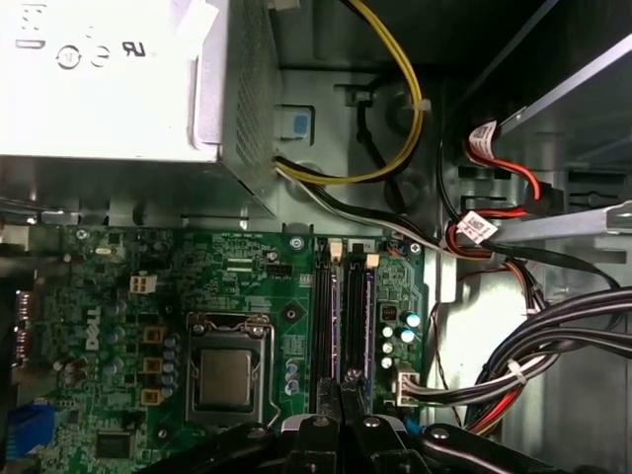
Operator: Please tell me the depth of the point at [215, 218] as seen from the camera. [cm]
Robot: 24.7 cm.
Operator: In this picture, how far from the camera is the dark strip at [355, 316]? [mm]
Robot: 233 mm.
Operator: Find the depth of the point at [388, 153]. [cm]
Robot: 25.5 cm.
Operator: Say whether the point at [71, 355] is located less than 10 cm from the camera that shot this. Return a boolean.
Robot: False
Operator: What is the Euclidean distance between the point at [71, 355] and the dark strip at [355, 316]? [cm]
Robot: 17.6 cm.
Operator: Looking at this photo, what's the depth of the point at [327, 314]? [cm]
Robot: 23.6 cm.
